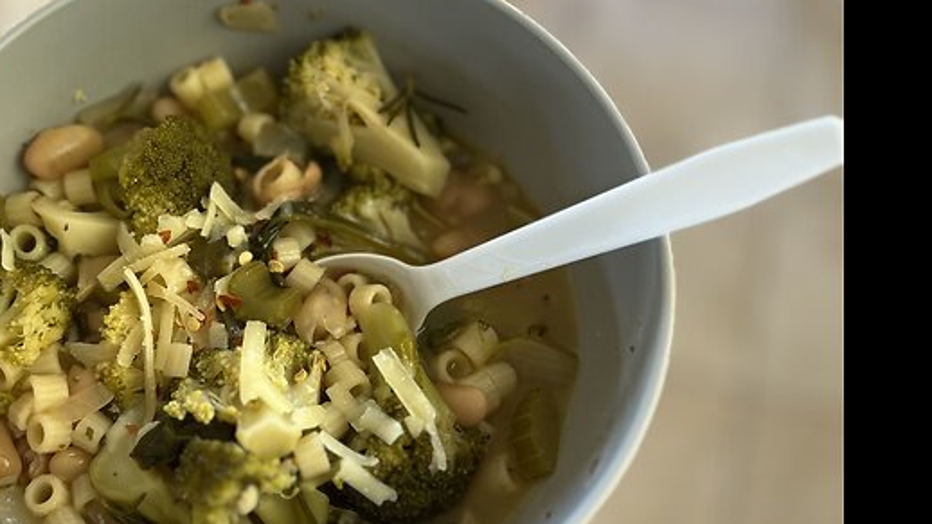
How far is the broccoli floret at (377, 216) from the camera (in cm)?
33.3
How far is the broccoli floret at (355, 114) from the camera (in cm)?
33.4
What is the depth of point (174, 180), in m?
0.321
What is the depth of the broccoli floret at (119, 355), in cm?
31.1
